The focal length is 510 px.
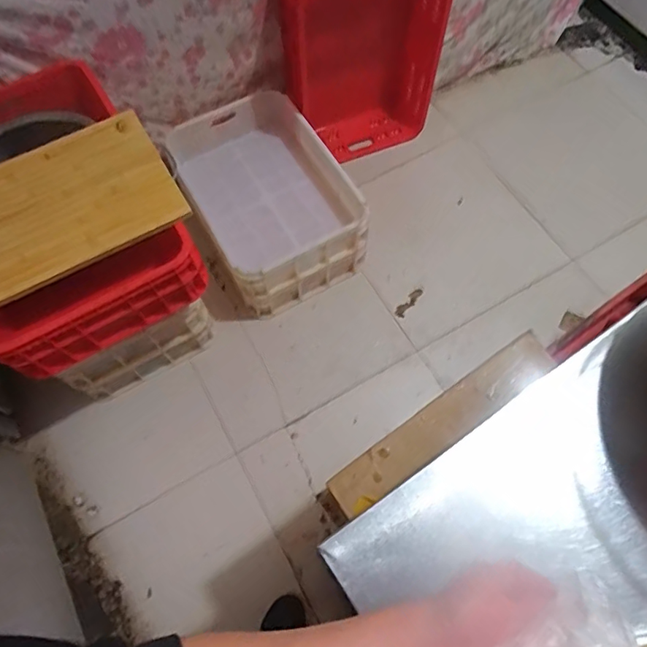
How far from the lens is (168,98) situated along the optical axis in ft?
4.584

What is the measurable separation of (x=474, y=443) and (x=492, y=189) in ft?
4.182

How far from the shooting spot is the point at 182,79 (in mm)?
1378

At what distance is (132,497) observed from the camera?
130.7 centimetres

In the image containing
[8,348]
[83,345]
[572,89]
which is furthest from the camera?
[572,89]

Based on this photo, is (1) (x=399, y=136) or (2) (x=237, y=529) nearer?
(2) (x=237, y=529)

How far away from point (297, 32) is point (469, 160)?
2.333 feet

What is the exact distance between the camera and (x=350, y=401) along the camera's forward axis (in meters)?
1.404

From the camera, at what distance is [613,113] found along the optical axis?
1.762 m

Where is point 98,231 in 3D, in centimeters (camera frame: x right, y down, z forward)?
(-44.1, -18.1, 99.3)

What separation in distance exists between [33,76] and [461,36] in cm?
132.2

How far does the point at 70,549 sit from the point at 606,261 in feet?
5.638

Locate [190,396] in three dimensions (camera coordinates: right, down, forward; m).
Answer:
(-0.369, 0.204, 1.413)

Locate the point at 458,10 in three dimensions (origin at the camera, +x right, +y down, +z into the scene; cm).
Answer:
(42.7, -99.3, 160.9)

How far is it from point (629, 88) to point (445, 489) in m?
1.851

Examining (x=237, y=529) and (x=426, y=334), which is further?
(x=426, y=334)

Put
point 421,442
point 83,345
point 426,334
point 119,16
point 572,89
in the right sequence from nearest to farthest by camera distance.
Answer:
1. point 421,442
2. point 83,345
3. point 119,16
4. point 426,334
5. point 572,89

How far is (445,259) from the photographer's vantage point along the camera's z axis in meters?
1.600

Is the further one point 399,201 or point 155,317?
point 399,201

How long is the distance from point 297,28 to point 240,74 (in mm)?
243

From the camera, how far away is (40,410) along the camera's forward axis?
131.4 cm

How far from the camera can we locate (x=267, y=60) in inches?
58.44

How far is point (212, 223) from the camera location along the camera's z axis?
4.786 feet
